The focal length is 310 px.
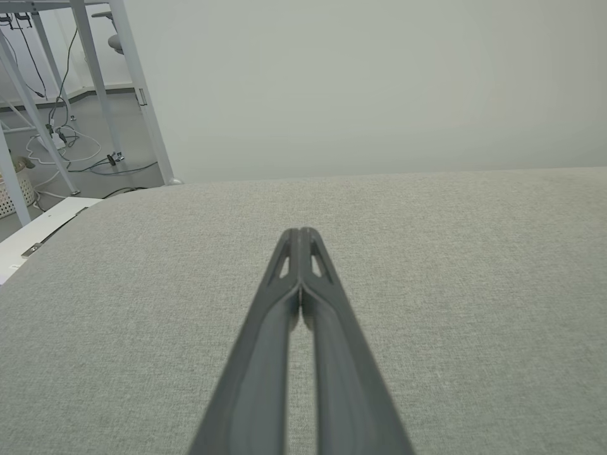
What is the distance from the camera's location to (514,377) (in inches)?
8.47

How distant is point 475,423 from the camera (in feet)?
0.645

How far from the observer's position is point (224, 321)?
0.848 feet

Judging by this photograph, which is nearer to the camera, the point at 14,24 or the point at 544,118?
the point at 544,118

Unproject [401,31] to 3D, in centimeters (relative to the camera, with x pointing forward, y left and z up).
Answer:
(54.4, -17.7, 35.3)

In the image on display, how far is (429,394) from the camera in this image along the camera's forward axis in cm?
21.0

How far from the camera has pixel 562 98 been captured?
60.4 cm

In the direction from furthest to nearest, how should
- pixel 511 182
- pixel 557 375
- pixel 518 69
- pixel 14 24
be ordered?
pixel 14 24
pixel 518 69
pixel 511 182
pixel 557 375

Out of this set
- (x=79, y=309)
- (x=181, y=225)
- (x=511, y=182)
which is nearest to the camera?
(x=79, y=309)

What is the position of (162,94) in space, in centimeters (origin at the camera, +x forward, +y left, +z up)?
(62.5, 29.7, 28.3)

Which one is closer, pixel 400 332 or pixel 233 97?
pixel 400 332

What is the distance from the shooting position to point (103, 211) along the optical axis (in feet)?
1.435

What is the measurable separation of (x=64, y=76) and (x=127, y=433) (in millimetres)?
3051

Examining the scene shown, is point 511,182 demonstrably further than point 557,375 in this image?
Yes

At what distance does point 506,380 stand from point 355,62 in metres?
0.555

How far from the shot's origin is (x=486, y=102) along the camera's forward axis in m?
0.613

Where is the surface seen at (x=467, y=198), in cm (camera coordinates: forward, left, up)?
(39.4, -20.6, 3.8)

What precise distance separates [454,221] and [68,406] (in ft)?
1.277

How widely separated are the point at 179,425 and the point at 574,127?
85.1 centimetres

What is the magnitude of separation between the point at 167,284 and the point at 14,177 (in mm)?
1008

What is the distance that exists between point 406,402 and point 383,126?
56.2 centimetres

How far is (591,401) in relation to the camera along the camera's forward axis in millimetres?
201

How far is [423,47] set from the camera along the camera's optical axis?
21.96 inches
